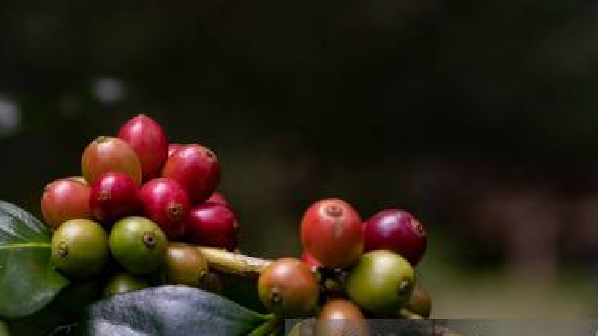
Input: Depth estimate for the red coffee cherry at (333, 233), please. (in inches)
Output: 10.8
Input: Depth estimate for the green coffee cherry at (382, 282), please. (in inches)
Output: 10.6
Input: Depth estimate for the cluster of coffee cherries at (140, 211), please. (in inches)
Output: 11.4
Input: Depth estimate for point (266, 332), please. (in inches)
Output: 10.9
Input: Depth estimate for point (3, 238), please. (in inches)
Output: 11.4
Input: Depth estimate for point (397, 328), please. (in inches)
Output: 10.8
